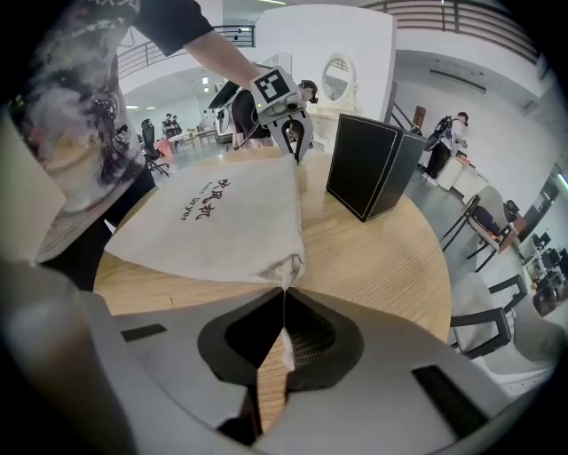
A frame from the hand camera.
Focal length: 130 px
Does this frame include the bag? Reply YES or NO.
YES
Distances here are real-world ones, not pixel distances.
Quick check: how far is the spot at (190,149) from the spot at (229,245)? No need to be exact.
496 centimetres
